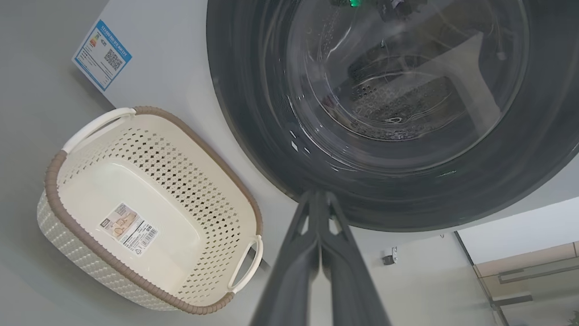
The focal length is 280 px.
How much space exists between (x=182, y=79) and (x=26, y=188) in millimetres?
249

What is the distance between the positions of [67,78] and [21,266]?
27.4 centimetres

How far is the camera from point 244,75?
38.1 centimetres

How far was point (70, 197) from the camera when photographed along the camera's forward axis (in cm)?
41.6

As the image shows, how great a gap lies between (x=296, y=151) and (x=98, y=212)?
317 millimetres

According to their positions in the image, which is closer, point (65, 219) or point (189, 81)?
point (65, 219)

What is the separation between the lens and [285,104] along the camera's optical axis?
407mm

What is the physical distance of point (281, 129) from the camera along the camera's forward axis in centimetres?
42.1

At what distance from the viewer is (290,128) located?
42.0 centimetres

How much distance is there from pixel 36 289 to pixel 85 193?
0.14m

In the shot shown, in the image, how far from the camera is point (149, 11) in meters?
0.40

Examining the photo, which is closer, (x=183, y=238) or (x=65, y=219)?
(x=65, y=219)

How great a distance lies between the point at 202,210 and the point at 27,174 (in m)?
0.25

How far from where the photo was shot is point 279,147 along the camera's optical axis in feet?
1.42

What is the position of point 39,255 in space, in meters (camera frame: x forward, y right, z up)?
(0.376, -0.327, -0.121)

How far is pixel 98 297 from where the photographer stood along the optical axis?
0.42m

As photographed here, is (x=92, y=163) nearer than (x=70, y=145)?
No

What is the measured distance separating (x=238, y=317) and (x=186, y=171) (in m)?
0.37

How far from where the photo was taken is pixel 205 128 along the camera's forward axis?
48.3 cm

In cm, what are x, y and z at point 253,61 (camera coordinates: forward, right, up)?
(37.3, -4.6, 13.3)

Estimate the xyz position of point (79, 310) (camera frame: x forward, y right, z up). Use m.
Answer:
(0.399, -0.293, -0.207)
